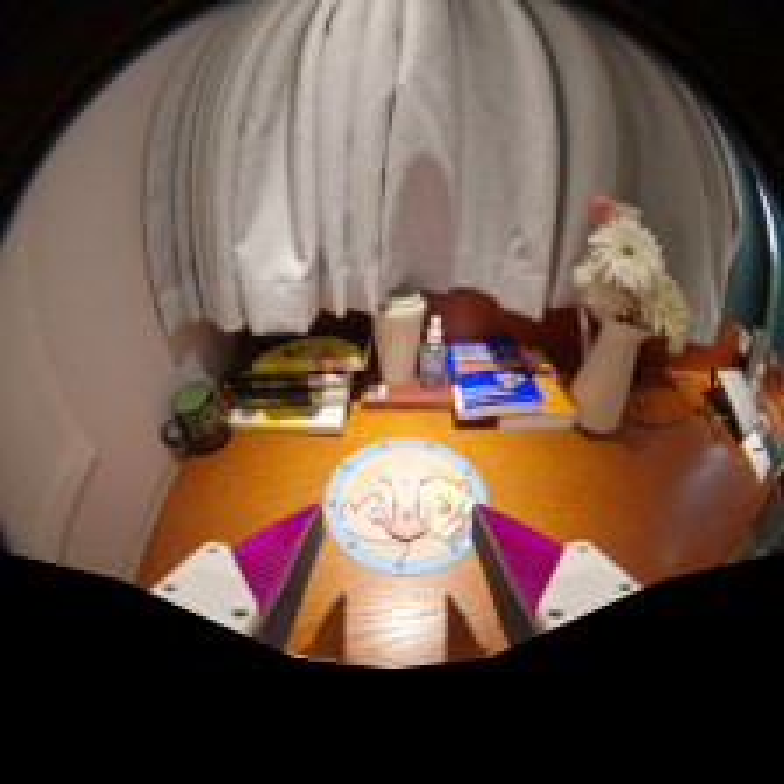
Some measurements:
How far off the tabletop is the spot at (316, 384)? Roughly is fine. Its height is 6cm.
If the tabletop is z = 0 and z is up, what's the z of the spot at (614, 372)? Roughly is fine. Its height is 12cm.
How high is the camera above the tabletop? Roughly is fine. It's 37cm up.
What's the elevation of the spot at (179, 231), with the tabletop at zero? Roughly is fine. It's 36cm up.
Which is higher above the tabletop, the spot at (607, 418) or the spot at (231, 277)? It's the spot at (231, 277).
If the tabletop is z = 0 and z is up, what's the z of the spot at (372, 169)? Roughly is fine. It's 39cm up.
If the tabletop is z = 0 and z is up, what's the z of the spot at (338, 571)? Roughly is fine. Its height is 0cm.
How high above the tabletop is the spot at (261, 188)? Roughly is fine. It's 38cm up.
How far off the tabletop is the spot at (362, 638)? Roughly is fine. Its height is 0cm.
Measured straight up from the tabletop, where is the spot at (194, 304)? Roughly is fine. It's 22cm up.
